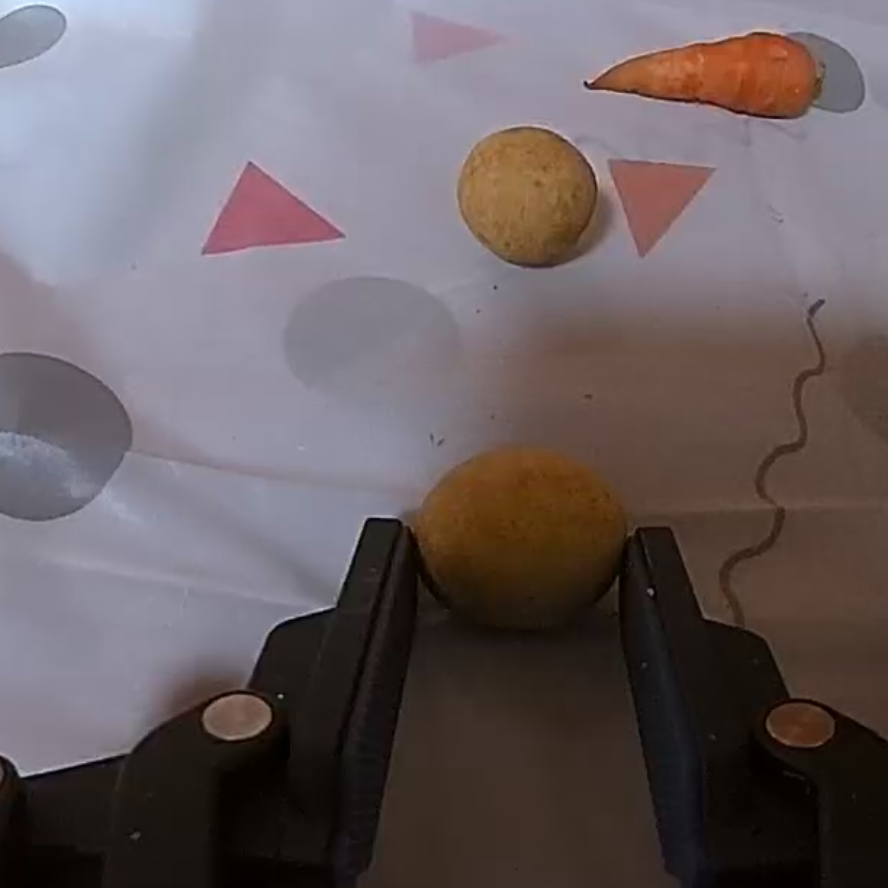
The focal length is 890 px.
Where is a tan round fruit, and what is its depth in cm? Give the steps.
Location: (523, 533)
Endpoints: (442, 597), (598, 479)
Size in the image = √((598 - 442)² + (597 - 479)²) = 196 px
Actual size ≈ 2.6 cm
Depth = focal length · actual size / size in the image = 890 · 2.6 / 196 = 11.8 cm
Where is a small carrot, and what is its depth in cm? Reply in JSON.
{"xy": [765, 74], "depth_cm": 21.1}
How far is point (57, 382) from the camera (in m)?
0.130
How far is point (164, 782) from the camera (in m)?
0.067
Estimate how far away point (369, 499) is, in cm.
12.9
